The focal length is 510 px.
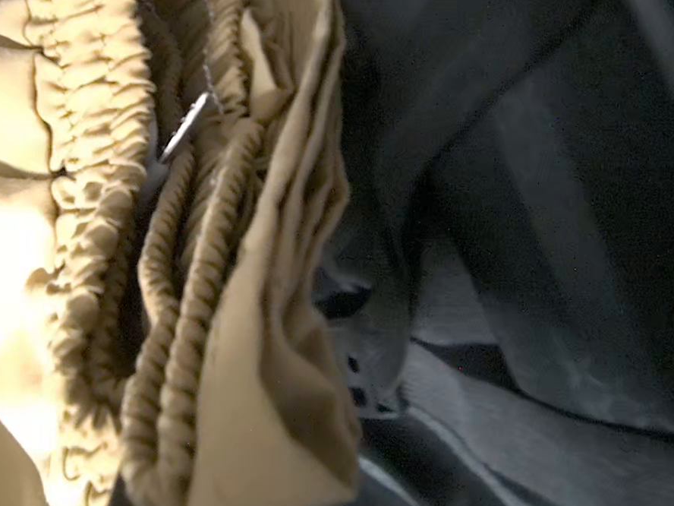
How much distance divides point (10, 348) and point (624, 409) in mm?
139

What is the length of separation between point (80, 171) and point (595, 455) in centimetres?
11.6

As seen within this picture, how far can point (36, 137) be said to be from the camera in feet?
0.38

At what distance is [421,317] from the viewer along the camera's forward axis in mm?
149

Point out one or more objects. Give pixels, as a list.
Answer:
- gathered waistband (179, 273)

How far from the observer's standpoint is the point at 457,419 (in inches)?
5.98

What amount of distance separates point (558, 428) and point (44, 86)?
13.2 centimetres

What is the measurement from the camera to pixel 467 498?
161 mm

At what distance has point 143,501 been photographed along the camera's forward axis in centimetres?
7.2

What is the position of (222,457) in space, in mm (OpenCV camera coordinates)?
(-16, 26, 73)

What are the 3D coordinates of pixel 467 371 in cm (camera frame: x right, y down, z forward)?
(2.9, 2.5, 14.4)

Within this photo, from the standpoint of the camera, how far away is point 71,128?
0.11 m

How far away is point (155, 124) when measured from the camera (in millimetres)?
105

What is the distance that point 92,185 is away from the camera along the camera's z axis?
10.6 centimetres

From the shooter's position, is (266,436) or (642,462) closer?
(266,436)

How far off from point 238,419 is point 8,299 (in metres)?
0.09
